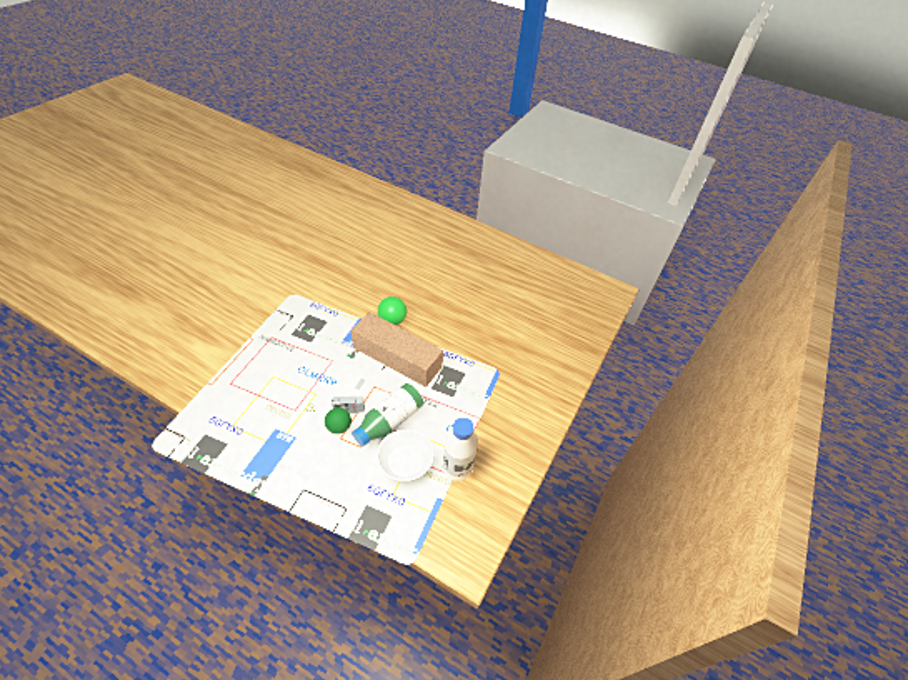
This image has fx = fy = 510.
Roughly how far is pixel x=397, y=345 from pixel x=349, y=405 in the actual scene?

134 mm

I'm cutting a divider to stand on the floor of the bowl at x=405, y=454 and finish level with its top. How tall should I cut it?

20 mm

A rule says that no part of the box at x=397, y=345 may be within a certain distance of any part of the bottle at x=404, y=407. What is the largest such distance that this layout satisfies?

32 mm

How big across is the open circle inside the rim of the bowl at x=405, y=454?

83 mm

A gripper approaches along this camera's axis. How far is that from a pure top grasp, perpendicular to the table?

40°

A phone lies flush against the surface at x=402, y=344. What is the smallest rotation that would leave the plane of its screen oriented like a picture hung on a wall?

89°

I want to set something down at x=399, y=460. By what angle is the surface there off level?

1°

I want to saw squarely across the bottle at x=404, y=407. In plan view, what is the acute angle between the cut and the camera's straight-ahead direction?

46°

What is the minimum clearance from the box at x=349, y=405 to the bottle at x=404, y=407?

19 mm

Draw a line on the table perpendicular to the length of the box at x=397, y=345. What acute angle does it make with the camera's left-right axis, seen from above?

63°

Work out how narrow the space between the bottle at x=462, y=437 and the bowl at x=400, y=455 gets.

15 mm

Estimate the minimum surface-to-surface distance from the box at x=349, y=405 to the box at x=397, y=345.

89 mm

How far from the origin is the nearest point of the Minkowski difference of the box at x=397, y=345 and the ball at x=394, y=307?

14 mm

